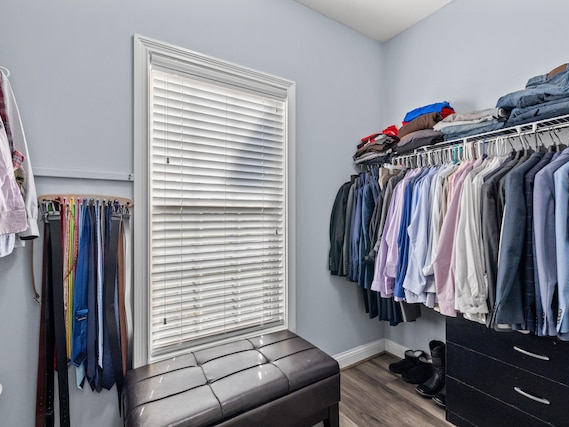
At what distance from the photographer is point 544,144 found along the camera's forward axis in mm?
1811

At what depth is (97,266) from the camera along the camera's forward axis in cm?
143

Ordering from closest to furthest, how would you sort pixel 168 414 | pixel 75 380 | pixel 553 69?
1. pixel 168 414
2. pixel 75 380
3. pixel 553 69

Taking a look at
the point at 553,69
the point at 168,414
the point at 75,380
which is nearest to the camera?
the point at 168,414

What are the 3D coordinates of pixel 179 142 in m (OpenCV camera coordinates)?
(-0.62, -0.42, 1.73)

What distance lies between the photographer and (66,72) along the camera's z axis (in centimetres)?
141

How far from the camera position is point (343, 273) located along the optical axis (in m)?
2.27

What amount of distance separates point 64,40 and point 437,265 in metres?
2.21

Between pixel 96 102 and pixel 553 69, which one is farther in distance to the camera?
pixel 553 69

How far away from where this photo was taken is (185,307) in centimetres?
175

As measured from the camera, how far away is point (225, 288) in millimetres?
1902

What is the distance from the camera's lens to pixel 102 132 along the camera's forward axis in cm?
150

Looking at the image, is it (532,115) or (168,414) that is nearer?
(168,414)

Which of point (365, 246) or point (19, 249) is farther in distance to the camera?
point (365, 246)

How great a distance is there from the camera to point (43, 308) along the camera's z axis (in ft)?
4.34

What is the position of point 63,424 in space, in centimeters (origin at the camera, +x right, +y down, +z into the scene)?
(-102, 97, 132)

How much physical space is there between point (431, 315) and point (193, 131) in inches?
87.0

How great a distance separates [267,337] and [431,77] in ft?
7.61

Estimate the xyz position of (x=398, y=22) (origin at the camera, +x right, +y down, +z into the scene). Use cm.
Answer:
(93, -156, 248)

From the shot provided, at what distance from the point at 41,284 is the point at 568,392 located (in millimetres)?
2435

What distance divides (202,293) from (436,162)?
185 cm

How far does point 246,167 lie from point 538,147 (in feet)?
5.36

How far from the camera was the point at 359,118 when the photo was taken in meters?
2.57
